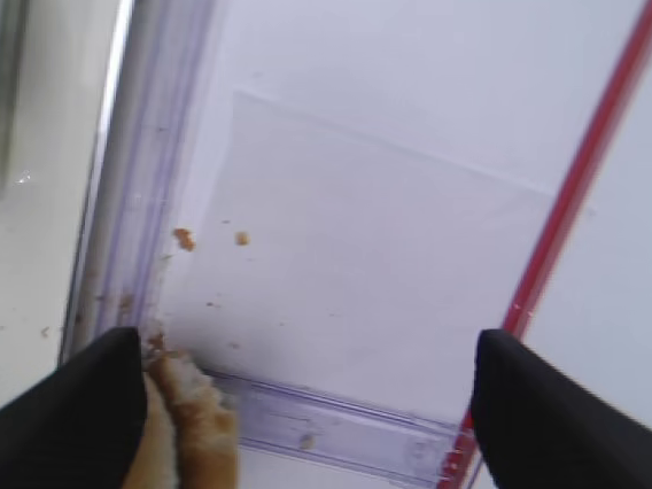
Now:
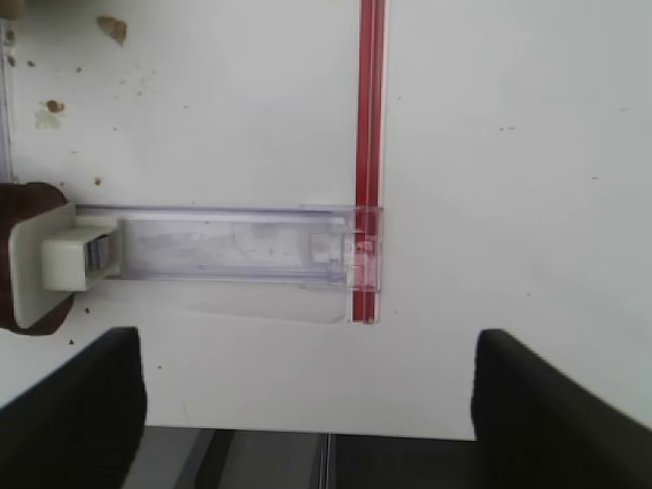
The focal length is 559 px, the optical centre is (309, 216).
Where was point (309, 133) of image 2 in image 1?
out of view
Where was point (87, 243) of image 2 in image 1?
out of view
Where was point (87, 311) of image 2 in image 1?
out of view
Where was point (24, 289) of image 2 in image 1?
out of view
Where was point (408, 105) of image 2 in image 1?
out of view
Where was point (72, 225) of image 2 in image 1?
out of view
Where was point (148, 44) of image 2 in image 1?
[250, 488]
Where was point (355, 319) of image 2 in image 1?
out of view
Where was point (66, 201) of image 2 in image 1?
out of view
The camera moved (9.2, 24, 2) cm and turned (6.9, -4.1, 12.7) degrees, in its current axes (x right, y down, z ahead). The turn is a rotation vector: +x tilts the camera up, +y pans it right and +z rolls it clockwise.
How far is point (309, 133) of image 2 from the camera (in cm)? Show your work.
Match in image 1: out of view, so can't triangulate
Depth by eye ~ 24.3 cm
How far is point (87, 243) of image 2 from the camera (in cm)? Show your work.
Match in image 1: out of view, so can't triangulate
Depth by eye ~ 21.7 cm
